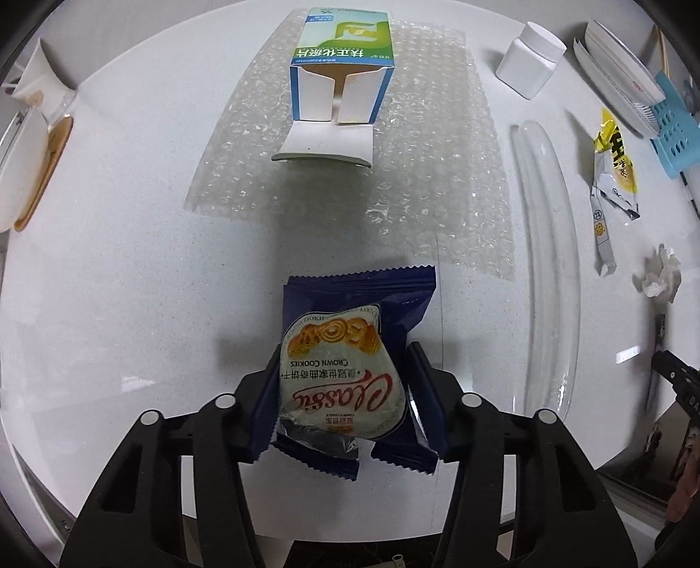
The distance between the lens and the blue cookie wrapper seen at [355, 349] is 9.0 cm.
The camera depth at the point at [489, 423] is 6.2 cm.
The range from the camera to the point at [124, 321] is 12.7 cm.
Comparing the point at [292, 375] with the worktop seen at [131, 283], the object at greater depth is the worktop seen at [131, 283].
The point at [210, 225] has a depth from the camera of 13.3 cm.
The distance between the lens and the point at [517, 129] is 14.2 cm.
The point at [256, 335] has a depth from the camera of 12.6 cm.
